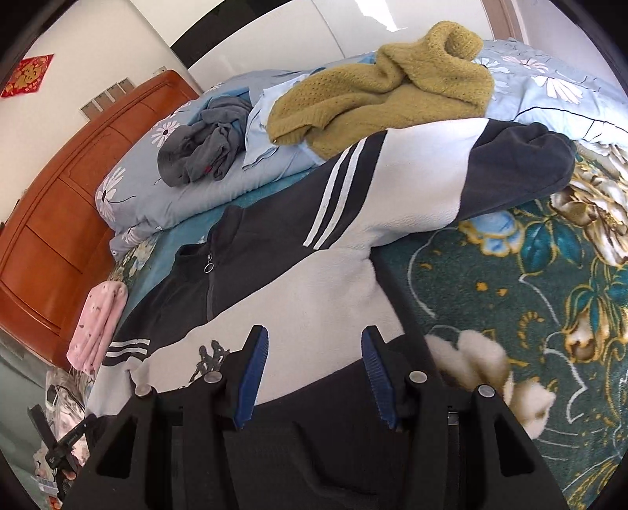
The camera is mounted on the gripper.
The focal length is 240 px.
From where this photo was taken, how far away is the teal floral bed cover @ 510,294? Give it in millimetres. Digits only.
145
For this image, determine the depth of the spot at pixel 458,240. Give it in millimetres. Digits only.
196
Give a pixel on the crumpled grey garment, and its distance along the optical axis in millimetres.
204,145, 462 millimetres
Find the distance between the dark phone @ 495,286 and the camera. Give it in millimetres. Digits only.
No dark phone in this image
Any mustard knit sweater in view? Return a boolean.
True
